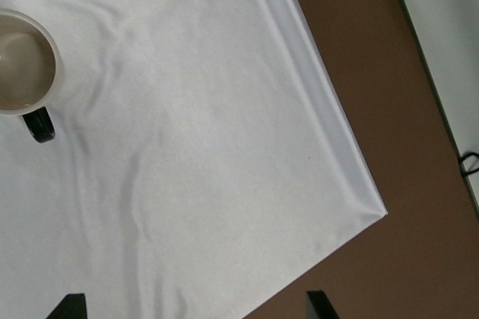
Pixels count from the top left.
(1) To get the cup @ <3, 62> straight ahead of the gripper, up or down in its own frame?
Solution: Go up.
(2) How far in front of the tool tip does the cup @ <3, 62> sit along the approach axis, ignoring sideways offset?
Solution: 26.3 centimeters.
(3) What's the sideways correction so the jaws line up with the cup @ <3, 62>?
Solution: Estimate: 22.8 centimeters to the left.
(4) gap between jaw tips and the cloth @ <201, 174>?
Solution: Approximately 33.3 centimeters.
